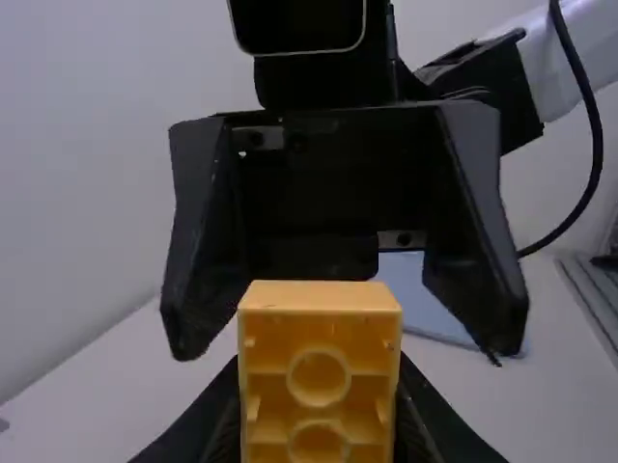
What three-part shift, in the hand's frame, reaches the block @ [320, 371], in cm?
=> right 0.0 cm / up 1.5 cm / back 1.4 cm
